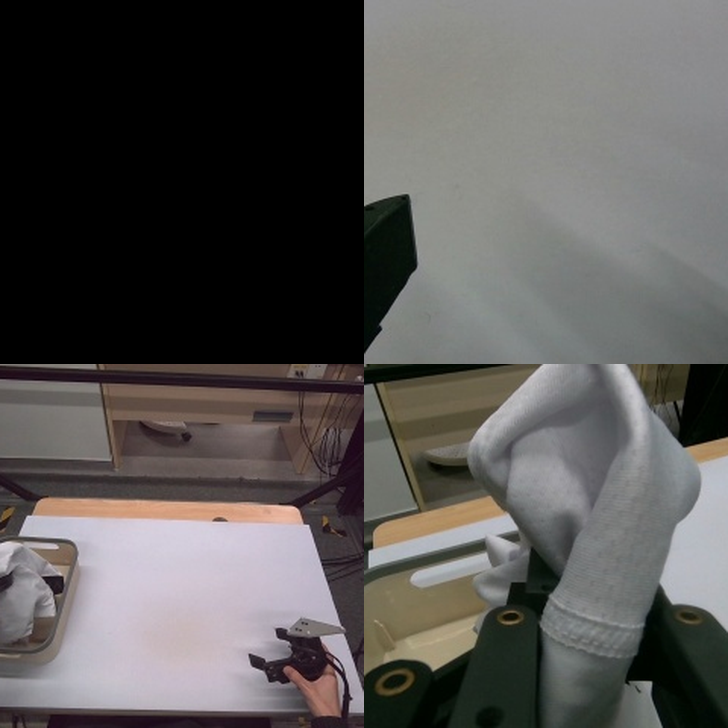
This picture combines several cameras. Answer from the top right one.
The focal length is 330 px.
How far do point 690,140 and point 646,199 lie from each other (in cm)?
3.8

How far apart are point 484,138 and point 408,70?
9.9 centimetres

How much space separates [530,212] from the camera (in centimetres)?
14.7

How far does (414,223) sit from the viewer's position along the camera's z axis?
154 mm

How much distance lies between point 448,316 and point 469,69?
0.516 ft

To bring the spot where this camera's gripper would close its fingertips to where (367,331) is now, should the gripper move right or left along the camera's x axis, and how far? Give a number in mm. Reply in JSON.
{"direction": "left", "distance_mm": 44}

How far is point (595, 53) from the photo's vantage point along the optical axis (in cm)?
20.3

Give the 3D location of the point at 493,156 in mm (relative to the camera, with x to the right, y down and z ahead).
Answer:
(-27, -13, 170)

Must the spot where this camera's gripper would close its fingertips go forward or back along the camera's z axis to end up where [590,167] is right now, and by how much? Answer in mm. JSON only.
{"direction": "forward", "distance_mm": 43}

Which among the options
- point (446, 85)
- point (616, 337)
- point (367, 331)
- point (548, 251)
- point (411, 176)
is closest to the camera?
point (367, 331)

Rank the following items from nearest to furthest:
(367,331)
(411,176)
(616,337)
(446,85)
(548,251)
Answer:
(367,331) → (616,337) → (548,251) → (411,176) → (446,85)

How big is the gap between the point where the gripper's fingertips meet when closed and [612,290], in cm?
3.9

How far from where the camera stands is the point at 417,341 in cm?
12.4

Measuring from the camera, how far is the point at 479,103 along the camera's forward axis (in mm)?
196

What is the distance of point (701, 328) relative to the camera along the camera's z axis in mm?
110

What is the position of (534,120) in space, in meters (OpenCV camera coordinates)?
(-0.006, -0.033, 0.180)

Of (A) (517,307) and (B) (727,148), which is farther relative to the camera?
(B) (727,148)

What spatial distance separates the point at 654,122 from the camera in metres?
0.164

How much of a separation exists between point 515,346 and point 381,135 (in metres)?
0.147

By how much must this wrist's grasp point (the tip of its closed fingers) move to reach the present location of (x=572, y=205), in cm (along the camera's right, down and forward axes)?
(0.4, 0.4, 3.3)

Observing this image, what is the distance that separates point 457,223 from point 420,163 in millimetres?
48

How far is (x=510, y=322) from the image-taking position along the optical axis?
122mm

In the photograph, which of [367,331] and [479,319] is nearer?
[367,331]

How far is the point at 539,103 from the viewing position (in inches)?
7.35

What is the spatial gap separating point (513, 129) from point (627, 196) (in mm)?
72

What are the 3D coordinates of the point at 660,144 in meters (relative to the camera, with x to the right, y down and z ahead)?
(0.054, -0.017, 0.155)

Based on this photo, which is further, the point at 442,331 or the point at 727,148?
the point at 727,148
